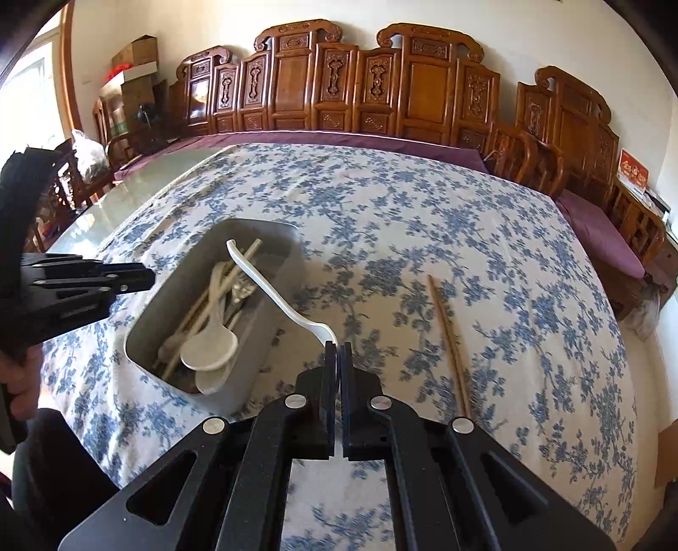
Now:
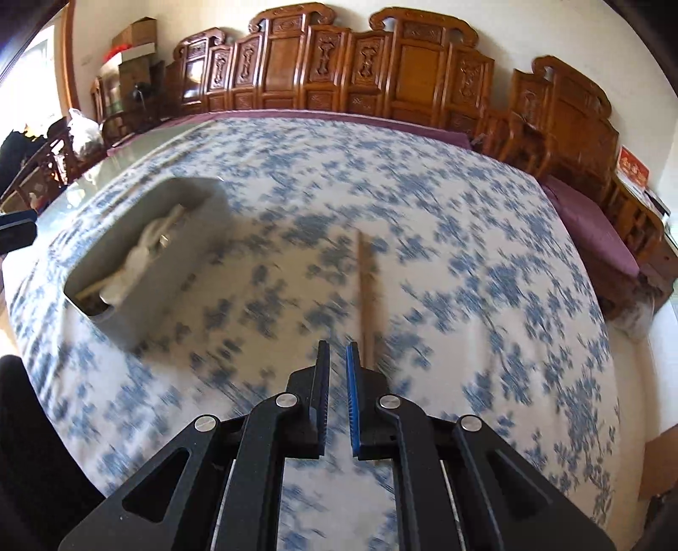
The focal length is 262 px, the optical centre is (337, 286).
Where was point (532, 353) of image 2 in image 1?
[571, 371]
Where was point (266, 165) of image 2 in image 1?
[316, 202]
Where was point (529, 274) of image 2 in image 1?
[561, 301]
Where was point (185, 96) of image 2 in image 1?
[191, 116]
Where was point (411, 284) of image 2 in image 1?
[480, 324]
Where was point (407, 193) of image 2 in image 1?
[456, 231]
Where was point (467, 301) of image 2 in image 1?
[522, 334]
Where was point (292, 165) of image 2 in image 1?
[342, 201]
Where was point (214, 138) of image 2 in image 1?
[242, 166]
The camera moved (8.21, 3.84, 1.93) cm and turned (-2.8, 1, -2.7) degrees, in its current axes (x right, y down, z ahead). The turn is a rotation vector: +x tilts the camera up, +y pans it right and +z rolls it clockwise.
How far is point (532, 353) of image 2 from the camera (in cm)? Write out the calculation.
In image 1: (571, 371)
Lens distortion: too large to triangulate
Depth ≈ 19.3 cm
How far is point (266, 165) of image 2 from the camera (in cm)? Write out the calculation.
In image 1: (316, 202)
Lens distortion: too large to triangulate
Depth ≈ 39.7 cm
